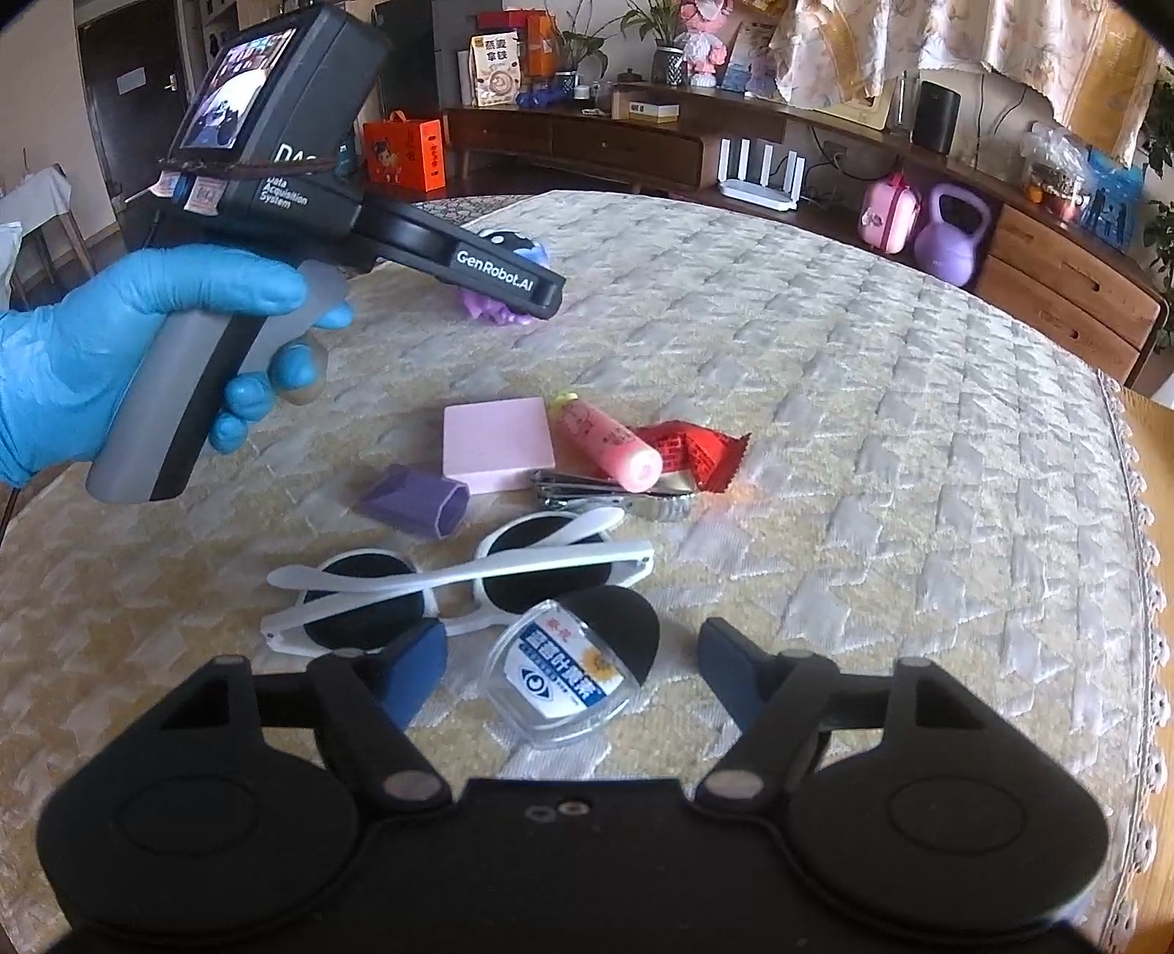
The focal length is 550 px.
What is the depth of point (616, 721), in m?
0.149
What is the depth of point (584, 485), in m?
0.195
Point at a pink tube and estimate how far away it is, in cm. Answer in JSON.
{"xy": [625, 459], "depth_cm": 18.5}
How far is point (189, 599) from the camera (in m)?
0.171
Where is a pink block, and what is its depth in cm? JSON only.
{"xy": [495, 442], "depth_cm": 21.0}
